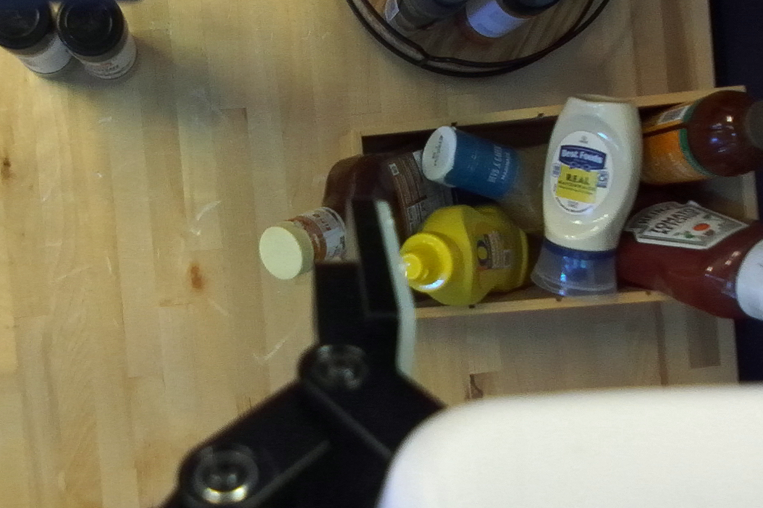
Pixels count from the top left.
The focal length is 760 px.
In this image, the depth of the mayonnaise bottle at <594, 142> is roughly 20.0 inches.
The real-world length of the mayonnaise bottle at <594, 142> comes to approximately 5.4 inches.
